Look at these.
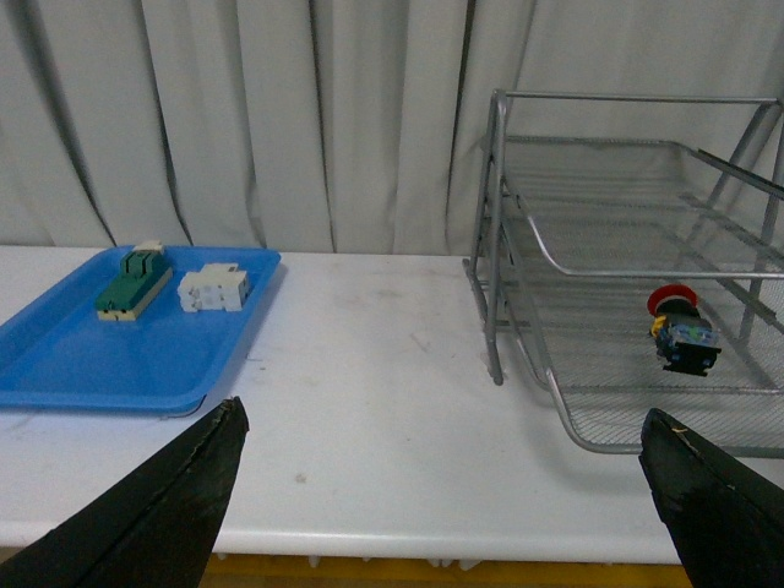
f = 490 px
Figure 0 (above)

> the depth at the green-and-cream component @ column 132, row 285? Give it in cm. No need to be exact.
60 centimeters.
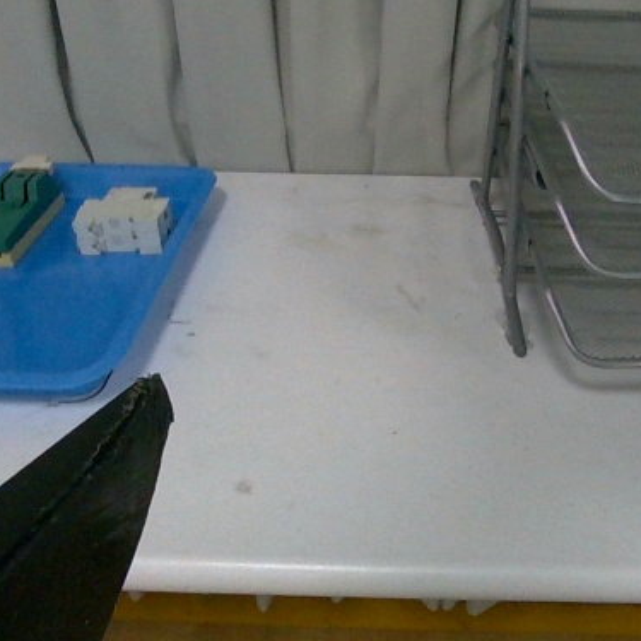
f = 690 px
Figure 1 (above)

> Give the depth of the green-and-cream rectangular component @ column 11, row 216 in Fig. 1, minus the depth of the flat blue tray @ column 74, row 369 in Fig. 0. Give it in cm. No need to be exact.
10 centimeters.
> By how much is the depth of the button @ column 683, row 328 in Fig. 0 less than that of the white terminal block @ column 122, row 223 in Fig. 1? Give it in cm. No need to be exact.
23 centimeters.
